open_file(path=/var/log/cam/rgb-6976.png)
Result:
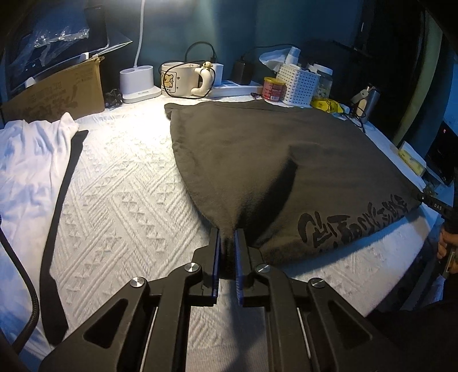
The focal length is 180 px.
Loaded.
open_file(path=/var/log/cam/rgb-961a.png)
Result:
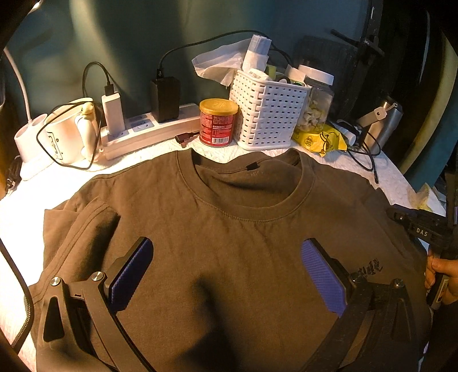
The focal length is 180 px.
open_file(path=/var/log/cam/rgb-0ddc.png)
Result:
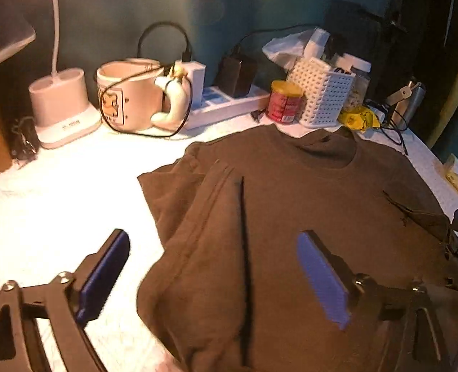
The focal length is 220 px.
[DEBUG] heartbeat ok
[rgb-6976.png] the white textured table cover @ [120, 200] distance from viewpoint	6 inches
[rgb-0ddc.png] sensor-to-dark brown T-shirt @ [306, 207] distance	9 inches
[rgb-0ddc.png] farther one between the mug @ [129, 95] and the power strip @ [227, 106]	the power strip
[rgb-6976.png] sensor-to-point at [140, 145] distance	9 inches
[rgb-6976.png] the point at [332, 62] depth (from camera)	20 inches
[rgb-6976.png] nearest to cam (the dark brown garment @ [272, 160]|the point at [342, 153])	the dark brown garment @ [272, 160]
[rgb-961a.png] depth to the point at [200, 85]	10 inches
